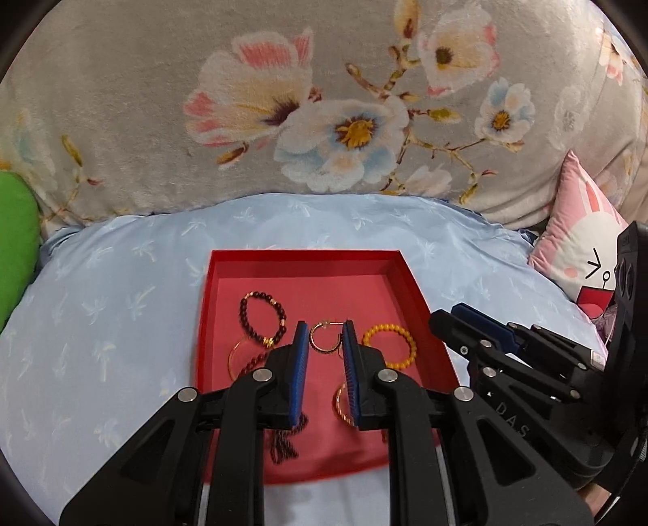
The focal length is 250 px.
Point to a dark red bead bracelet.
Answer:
(262, 318)

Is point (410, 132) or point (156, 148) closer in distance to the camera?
point (156, 148)

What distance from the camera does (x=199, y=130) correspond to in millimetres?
286

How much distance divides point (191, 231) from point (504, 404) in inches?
15.45

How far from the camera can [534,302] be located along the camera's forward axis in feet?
1.240

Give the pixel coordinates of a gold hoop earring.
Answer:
(325, 337)

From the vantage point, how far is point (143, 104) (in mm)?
216

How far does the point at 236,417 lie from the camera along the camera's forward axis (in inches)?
2.27

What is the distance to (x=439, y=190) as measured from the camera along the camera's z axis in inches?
19.73

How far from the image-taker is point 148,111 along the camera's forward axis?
0.749ft

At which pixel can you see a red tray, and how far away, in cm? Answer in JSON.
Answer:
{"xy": [300, 259], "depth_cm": 30.1}

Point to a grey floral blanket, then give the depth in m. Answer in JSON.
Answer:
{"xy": [324, 101], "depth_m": 0.302}

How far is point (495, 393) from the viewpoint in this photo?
0.073 metres

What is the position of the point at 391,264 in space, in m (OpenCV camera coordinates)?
(0.092, 0.002, 0.337)

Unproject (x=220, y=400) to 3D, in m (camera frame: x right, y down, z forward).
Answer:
(-0.036, 0.048, 0.072)

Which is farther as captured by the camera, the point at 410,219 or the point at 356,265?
the point at 410,219

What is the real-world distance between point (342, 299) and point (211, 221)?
0.758 feet

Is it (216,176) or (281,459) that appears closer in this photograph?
(281,459)

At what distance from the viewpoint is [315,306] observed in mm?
297

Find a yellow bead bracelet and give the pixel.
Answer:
[391, 344]

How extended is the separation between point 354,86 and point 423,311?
31.3 cm

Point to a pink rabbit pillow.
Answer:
[583, 251]

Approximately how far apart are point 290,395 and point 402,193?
1.667ft
